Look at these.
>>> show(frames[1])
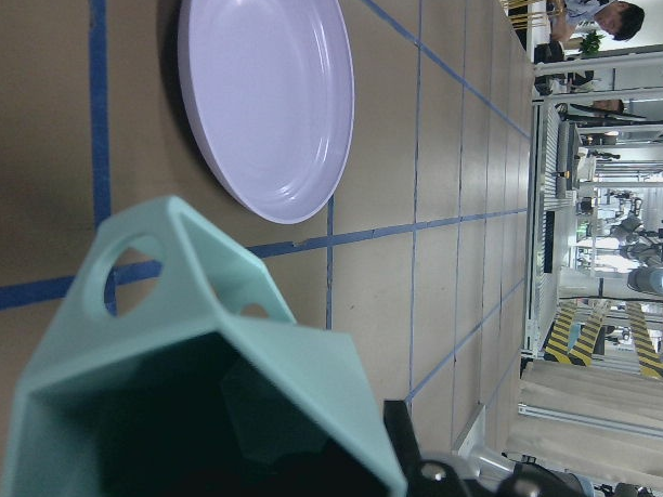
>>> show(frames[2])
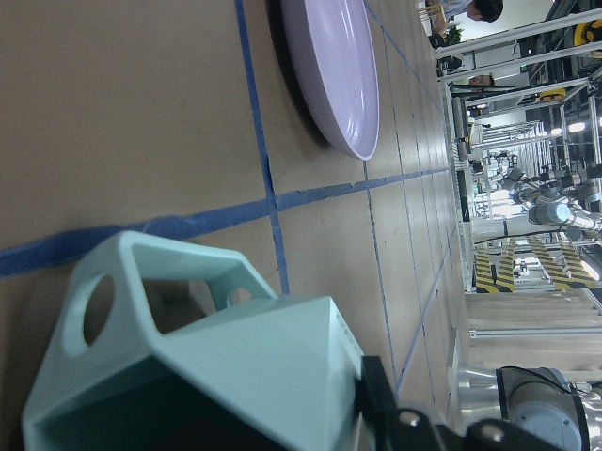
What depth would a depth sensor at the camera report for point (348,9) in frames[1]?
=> Maybe 47.8 cm.
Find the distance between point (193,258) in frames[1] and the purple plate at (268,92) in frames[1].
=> My estimate is 26.2 cm.
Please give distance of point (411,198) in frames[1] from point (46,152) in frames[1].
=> ~50.1 cm
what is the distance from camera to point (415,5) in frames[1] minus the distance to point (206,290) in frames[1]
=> Estimated 53.0 cm.
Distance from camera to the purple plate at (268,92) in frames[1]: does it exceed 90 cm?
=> no
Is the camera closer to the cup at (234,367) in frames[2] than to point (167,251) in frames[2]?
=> yes
